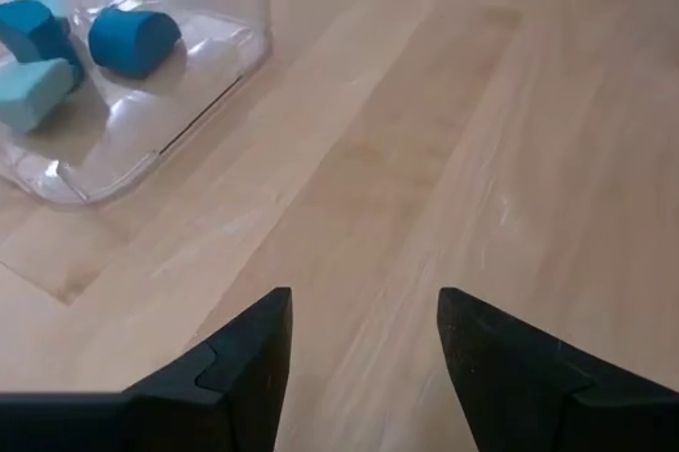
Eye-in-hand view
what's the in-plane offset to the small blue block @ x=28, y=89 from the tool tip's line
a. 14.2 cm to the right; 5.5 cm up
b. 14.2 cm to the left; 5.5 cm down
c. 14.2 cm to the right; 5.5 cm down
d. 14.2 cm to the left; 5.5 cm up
d

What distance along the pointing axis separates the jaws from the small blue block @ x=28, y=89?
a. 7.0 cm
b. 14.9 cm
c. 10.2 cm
c

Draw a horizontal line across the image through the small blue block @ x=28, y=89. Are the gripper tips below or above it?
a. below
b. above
a

